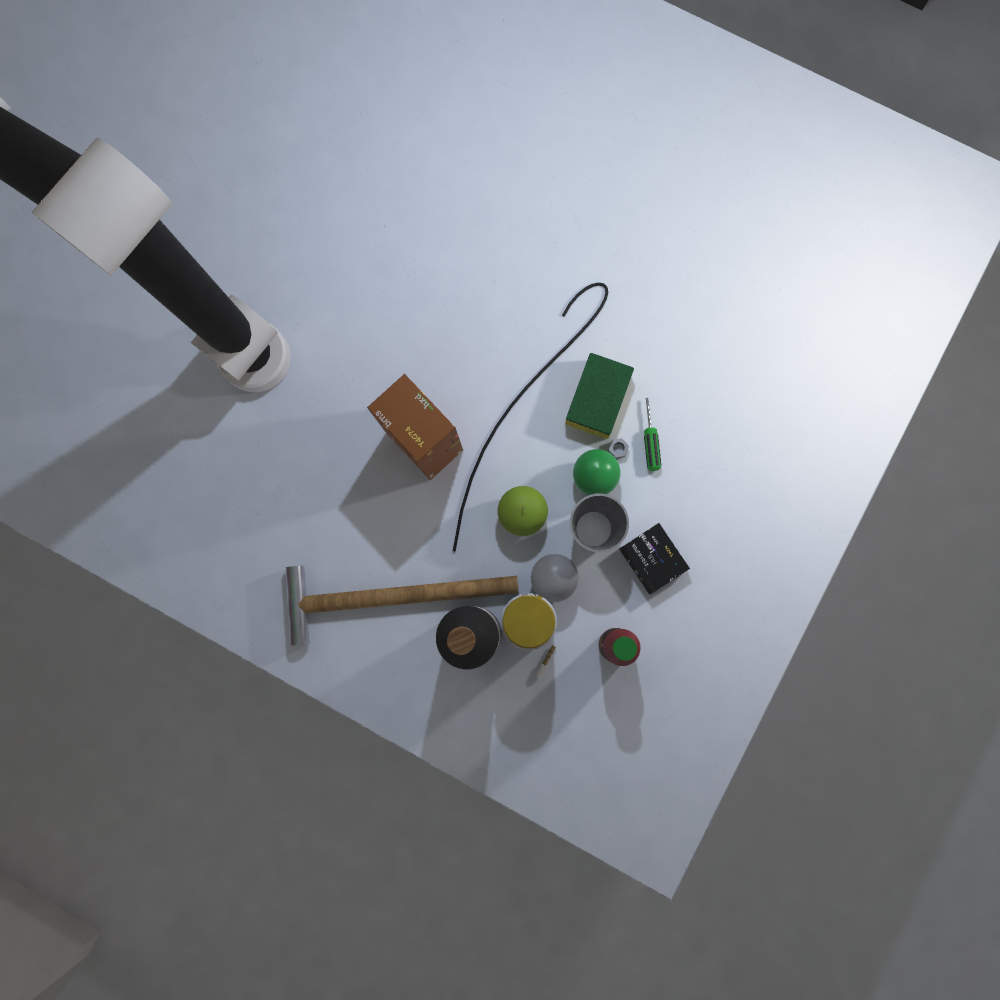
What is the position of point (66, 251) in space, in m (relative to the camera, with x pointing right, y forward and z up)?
(-0.655, 1.342, 0.375)

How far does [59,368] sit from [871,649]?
69.85 inches

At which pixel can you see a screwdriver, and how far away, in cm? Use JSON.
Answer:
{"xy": [651, 444], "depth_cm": 126.8}

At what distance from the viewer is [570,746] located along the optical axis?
123.7 cm

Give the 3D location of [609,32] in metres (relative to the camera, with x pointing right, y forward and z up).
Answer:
(0.169, 1.367, 0.720)

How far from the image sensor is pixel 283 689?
2.080 m

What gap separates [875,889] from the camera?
1.998 metres

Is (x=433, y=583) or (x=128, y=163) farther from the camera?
(x=433, y=583)

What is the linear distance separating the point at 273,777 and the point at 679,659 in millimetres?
1195

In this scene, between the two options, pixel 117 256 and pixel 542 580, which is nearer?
pixel 117 256

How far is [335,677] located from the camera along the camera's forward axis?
4.120 ft

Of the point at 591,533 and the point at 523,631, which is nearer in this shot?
the point at 523,631

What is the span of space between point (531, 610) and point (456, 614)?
0.116 m

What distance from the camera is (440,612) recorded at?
1.264 meters

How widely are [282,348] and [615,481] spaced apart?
51.4cm

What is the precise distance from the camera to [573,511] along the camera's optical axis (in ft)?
3.885

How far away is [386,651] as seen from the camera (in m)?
1.259

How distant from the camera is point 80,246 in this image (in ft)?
2.458
